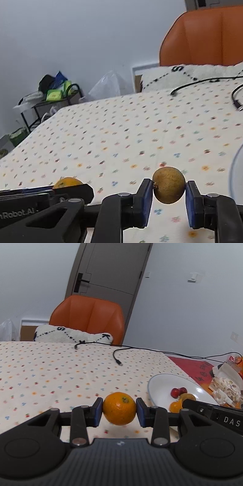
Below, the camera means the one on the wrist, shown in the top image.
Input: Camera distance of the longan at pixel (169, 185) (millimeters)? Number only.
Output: 125
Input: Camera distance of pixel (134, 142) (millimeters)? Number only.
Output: 336
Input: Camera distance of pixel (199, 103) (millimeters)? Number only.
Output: 388
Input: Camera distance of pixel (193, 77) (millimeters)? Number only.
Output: 765
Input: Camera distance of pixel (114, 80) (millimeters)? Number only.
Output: 1623
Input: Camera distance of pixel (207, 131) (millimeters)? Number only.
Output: 300
